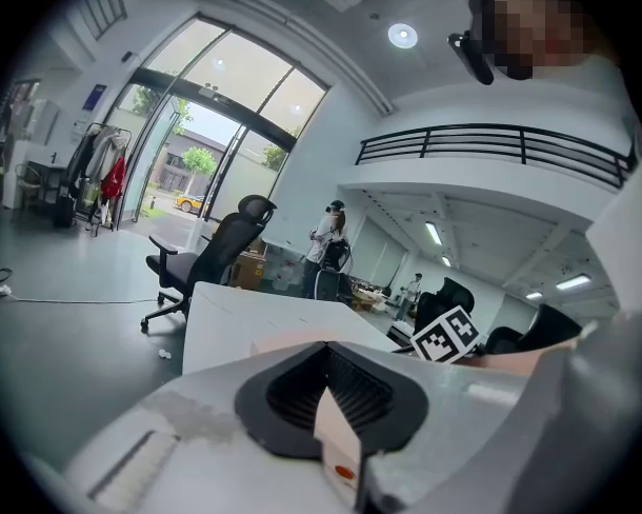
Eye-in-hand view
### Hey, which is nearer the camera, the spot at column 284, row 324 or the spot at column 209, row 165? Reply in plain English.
From the camera's viewpoint, the closer of the spot at column 284, row 324 and the spot at column 209, row 165 is the spot at column 284, row 324.

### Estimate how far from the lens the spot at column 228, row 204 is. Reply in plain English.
The spot at column 228, row 204 sits 2.56 m from the camera.

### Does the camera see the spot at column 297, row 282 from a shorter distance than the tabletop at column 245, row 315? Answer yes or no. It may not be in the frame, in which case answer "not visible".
no

